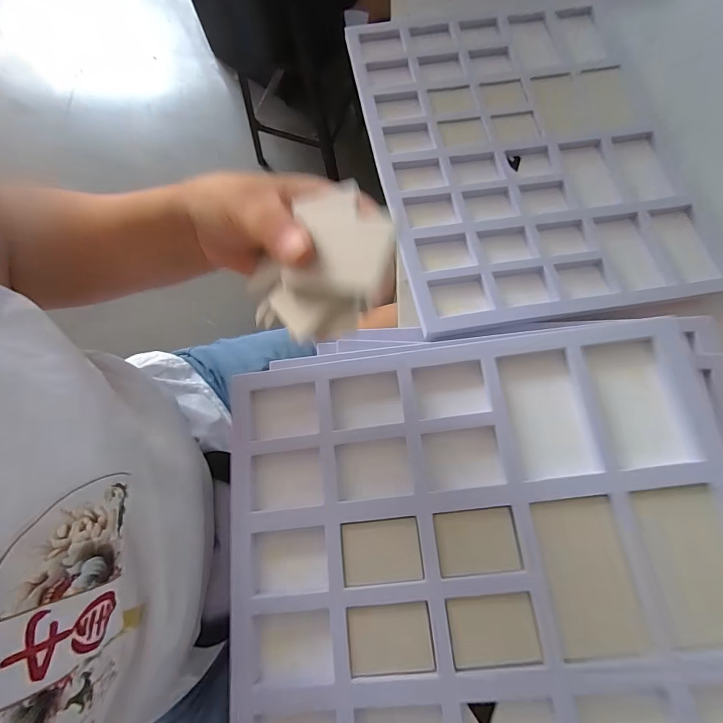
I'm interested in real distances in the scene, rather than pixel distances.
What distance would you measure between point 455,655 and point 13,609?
23.4 centimetres

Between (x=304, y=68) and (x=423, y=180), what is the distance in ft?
3.744

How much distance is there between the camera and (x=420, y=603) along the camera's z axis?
0.261 meters

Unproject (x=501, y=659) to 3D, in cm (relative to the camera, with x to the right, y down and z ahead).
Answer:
(8.8, 18.3, 25.2)

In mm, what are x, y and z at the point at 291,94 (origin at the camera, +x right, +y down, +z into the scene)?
(-245, -946, 1299)

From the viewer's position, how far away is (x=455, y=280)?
0.362m

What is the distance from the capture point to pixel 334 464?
11.54 inches

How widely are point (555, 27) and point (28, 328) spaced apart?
660mm

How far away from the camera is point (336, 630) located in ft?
0.877

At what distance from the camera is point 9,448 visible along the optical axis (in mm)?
171

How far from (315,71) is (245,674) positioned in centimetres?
149.8

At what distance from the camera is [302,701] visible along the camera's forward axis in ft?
0.854

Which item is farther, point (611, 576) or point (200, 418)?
point (200, 418)

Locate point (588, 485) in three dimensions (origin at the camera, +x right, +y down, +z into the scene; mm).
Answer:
(154, 83, 263)

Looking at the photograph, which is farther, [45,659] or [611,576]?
[611,576]

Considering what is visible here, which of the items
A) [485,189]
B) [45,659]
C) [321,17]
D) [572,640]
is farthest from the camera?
[321,17]

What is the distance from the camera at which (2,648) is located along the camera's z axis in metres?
0.171

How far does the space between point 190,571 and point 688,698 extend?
315 mm

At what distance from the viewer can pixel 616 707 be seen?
233mm

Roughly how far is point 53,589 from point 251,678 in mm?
144

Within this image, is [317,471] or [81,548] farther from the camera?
[317,471]

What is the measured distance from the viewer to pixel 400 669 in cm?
25.8

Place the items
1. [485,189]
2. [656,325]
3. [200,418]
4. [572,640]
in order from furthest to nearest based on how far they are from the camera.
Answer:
[485,189]
[200,418]
[656,325]
[572,640]
